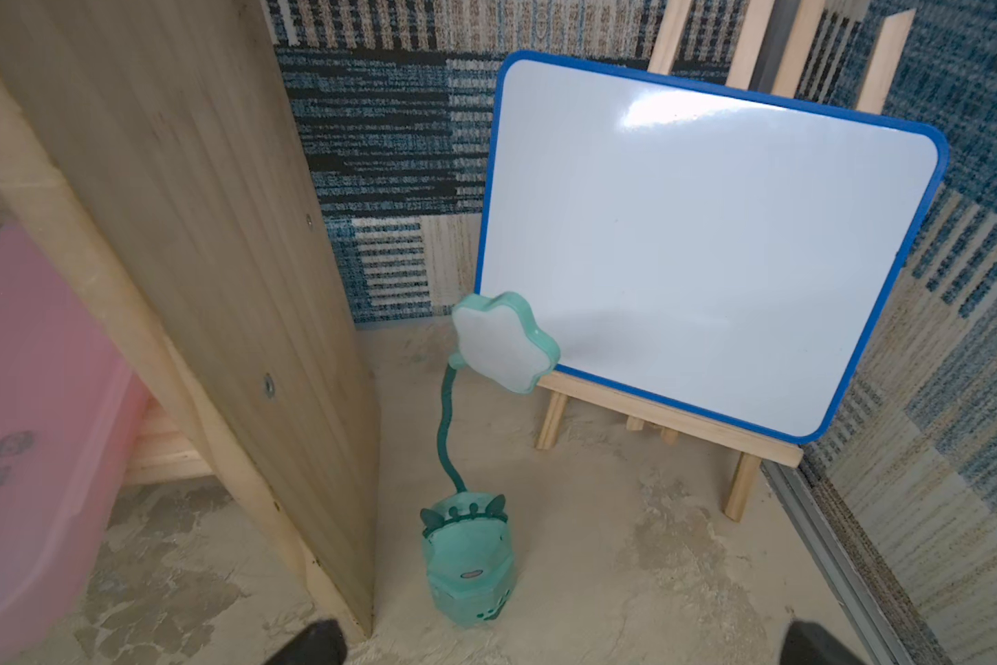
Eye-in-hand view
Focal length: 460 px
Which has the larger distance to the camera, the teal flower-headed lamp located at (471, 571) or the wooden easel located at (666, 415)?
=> The wooden easel.
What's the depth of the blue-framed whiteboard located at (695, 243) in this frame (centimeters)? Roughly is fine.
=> The camera is 34 centimeters from the blue-framed whiteboard located at (695, 243).
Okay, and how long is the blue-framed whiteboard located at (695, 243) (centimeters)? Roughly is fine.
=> I'd say 30 centimeters.
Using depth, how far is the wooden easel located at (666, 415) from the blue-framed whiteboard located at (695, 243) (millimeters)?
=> The distance is about 127 millimeters.
